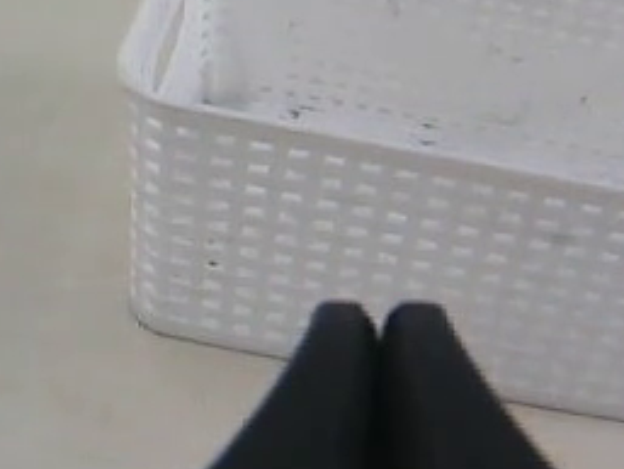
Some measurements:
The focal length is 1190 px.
**What is the distance between the camera and the point at (190, 392) in cm? Leave out the unit.**
36.1

**I'd like to know which is nearer the camera: the point at (35, 47) or the point at (193, 8).**
point at (193, 8)

**From the camera's point of view, how much farther is the point at (69, 159) than the point at (535, 285) in cm? Leave out the unit.**
9.3

**Estimate the real-world distance between the point at (190, 392) and the point at (345, 44). I need it in cm. Leave out the unit.**
16.8

**What depth would a depth sensor at the camera report for the point at (345, 44) in cm? Leave out the unit.**
46.7

**So how far away from us is the point at (430, 426) in this picture in cm? Leave out the unit.**
9.2

**Can you estimate how far the point at (535, 285) is from the point at (430, 426) in cm? Leave out the unit.**
25.4

